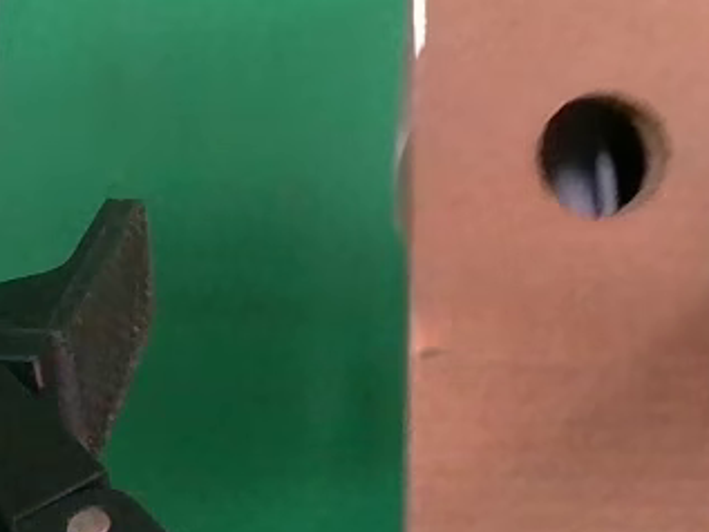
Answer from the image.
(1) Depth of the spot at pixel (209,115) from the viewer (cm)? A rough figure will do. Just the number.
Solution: 39
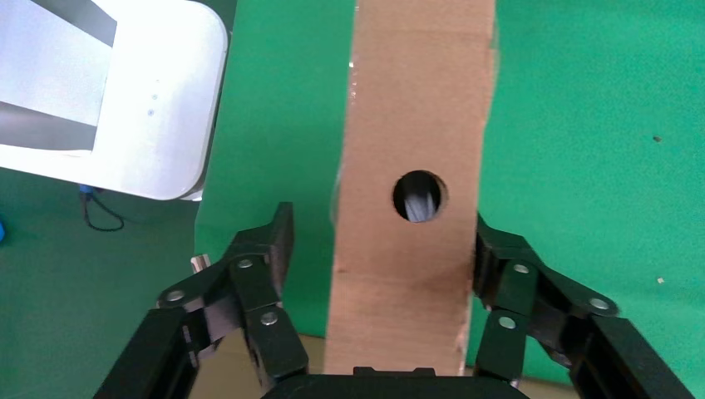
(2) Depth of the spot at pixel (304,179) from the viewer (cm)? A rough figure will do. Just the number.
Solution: 37
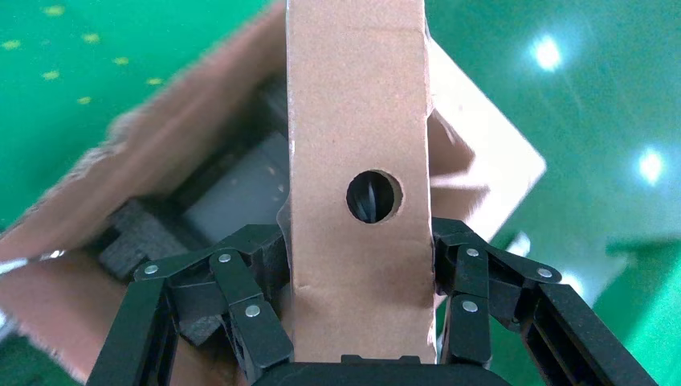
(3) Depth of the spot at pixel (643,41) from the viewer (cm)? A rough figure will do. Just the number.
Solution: 62
